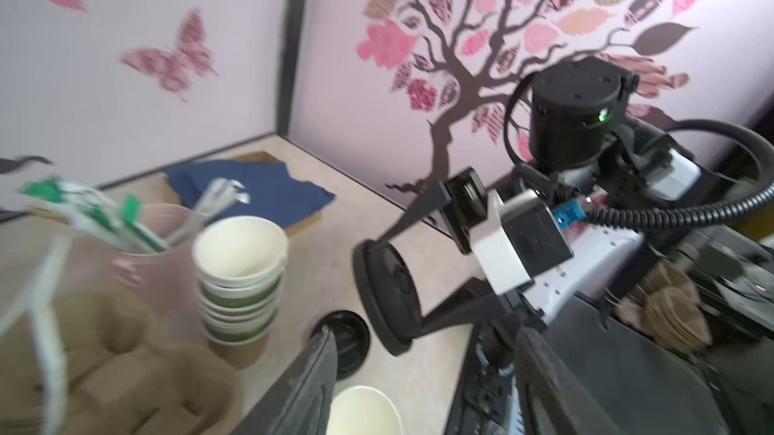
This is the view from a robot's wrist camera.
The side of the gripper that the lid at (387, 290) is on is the left.
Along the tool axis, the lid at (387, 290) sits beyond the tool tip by ten centimetres.
